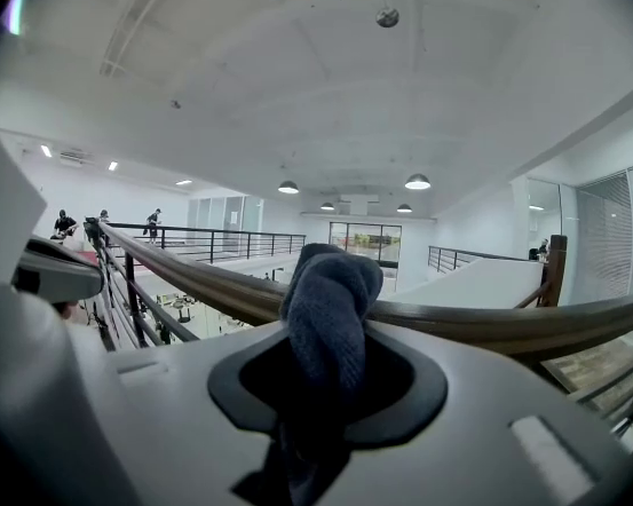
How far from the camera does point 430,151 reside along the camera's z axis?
3287 mm

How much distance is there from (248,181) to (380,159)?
12.656 feet

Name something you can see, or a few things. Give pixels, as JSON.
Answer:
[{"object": "cloth", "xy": [329, 314]}, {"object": "handrail", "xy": [513, 329]}]

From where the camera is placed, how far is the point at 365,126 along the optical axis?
3115 millimetres

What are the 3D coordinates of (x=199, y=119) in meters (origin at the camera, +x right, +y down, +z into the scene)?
(-2.541, -2.710, 2.713)

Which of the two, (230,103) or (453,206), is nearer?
(230,103)

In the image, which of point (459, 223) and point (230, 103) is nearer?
point (230, 103)

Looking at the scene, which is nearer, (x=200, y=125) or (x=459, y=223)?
(x=200, y=125)

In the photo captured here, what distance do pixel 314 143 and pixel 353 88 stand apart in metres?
1.890

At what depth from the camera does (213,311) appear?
4268mm

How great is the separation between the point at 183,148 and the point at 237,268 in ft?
10.622

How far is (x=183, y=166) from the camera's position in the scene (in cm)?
300.6

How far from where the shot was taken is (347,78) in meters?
1.969

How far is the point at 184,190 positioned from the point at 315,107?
7.886 meters

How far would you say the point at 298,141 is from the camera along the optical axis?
395.7 cm

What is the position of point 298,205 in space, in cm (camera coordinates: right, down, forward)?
(-88.2, -222.2, 796.3)

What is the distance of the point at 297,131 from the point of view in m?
3.554

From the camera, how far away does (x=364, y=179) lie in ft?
18.118
